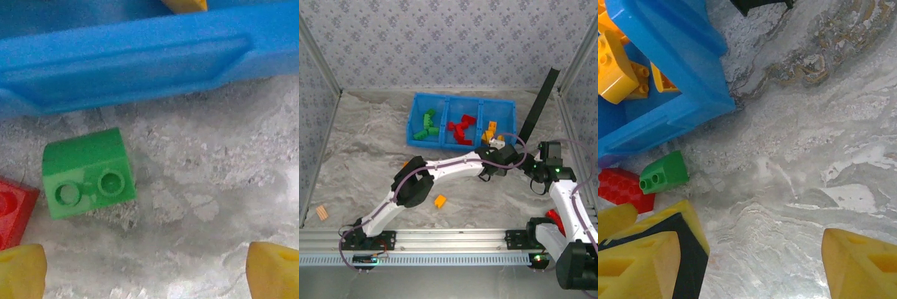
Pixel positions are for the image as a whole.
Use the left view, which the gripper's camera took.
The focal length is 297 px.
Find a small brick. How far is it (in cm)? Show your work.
Position in the image: (88, 175)
Edge pixels: (43, 183), (129, 163)
Span in pixels = √((129 - 43)² + (183 - 163)²) = 88 px
Physical span ≈ 3.1 cm
Distance from the camera = focal length · physical span / span in pixels = 297 · 3.1 / 88 = 10.5 cm
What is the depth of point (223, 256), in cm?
13.5
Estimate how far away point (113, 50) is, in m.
0.08
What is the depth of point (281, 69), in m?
0.11
